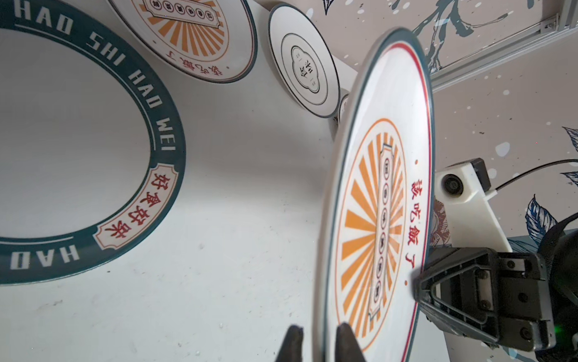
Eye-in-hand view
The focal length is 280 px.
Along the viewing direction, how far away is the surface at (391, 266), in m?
About 0.162m.
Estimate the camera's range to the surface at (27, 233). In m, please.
0.185m, roughly.
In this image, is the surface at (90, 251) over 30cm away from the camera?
no
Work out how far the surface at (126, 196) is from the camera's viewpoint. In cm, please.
Roughly 22.8cm.
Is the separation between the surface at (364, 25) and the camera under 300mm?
no
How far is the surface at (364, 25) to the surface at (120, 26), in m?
approx 0.439m
